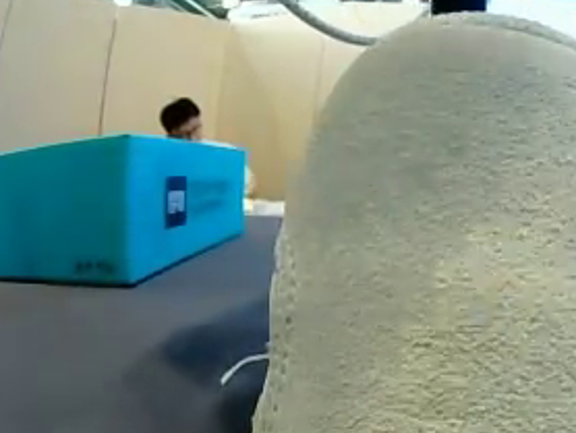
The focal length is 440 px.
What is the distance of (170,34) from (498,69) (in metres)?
2.801

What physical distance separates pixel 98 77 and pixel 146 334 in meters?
2.387

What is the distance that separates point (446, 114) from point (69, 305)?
0.369m

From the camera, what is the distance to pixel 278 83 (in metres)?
2.607

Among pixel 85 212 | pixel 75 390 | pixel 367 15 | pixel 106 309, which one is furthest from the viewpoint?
pixel 367 15

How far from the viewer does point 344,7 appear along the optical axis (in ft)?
8.052

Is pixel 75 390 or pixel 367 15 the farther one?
pixel 367 15

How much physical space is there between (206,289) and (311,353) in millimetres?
341

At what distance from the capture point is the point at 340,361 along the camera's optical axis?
63 millimetres

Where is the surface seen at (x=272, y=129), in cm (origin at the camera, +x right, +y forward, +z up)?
(-11.2, 262.9, 52.1)

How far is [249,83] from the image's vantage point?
269.9 cm

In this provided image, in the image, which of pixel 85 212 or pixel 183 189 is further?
pixel 183 189

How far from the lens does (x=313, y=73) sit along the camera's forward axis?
250.2 centimetres

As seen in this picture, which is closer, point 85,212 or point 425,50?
point 425,50

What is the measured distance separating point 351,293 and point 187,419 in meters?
0.147

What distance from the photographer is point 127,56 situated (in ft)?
7.711

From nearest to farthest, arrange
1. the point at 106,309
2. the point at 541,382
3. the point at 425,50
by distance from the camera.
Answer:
the point at 541,382 → the point at 425,50 → the point at 106,309

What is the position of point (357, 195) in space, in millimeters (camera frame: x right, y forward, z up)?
(11, 71, 3)

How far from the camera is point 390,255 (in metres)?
0.065

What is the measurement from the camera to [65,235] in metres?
0.414

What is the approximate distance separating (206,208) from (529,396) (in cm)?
55.7

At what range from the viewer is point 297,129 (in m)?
2.554

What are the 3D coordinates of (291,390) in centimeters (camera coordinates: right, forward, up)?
(0.0, 6.7, -2.8)
